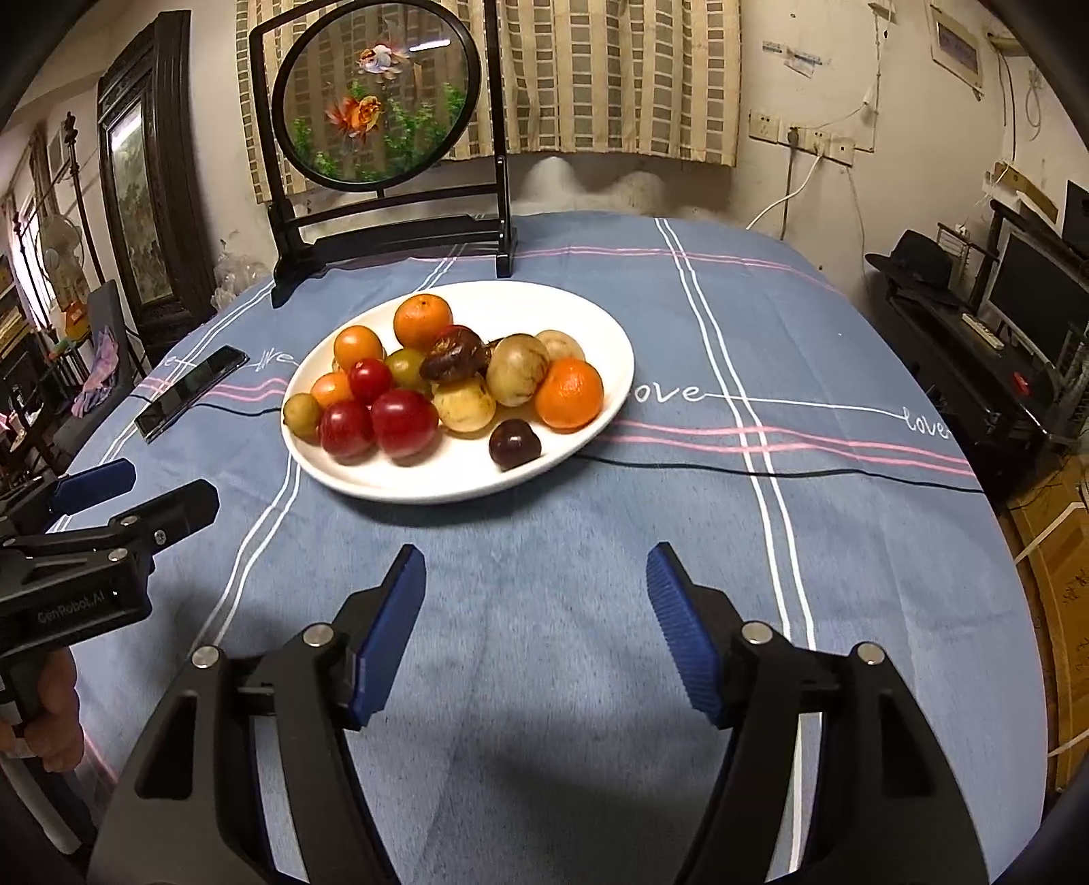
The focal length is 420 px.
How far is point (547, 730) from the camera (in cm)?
14.2
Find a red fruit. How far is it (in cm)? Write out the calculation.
Pixel: (406, 419)
Edges: (399, 389), (412, 454)
Size in pixels = sqrt((412 - 399)^2 + (454 - 389)^2) = 66 px
True size: about 3.9 cm
Depth = focal length * true size / size in pixels = 420 * 3.9 / 66 = 24.8 cm
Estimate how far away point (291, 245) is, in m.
0.505
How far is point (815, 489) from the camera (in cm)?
21.1
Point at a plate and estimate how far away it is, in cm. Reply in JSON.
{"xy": [455, 471], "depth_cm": 24.4}
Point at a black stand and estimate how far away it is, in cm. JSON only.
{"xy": [489, 235], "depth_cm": 50.5}
